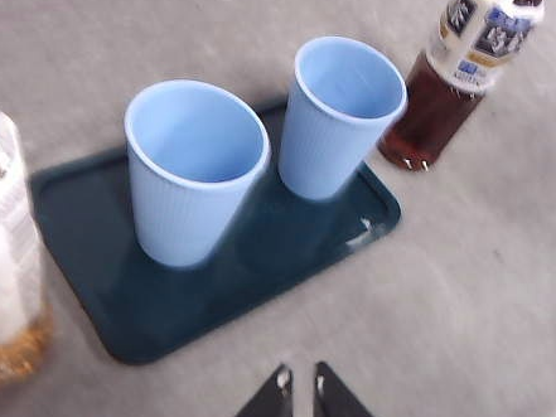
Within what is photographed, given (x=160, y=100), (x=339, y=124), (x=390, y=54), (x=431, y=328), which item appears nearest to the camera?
(x=160, y=100)

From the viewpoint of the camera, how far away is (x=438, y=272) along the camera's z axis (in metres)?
0.48

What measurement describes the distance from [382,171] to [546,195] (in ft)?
0.59

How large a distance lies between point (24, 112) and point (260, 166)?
0.23 metres

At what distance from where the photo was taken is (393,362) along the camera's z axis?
415 mm

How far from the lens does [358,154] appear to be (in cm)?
43.3

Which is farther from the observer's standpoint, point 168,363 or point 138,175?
point 168,363

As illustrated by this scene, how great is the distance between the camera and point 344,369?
0.40m

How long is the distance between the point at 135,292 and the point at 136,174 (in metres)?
0.09

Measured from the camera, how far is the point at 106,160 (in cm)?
45.2

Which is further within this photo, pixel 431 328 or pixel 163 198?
pixel 431 328

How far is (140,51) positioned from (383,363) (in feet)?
1.16

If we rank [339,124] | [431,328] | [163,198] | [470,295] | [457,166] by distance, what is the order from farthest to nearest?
[457,166] → [470,295] → [431,328] → [339,124] → [163,198]

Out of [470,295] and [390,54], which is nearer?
[470,295]

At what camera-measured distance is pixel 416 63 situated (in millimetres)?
487

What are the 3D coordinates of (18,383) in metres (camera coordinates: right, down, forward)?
(-0.155, 0.105, 0.345)

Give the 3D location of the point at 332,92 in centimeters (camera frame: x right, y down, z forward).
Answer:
(4.3, -9.2, 46.1)

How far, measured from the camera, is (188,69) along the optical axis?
543mm

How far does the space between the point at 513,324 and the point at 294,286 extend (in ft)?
0.62

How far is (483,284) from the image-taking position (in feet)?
1.58

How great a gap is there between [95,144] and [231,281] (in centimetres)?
15.8

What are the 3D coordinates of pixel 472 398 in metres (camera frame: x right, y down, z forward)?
(0.144, 0.142, 0.413)

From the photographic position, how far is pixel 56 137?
458 mm
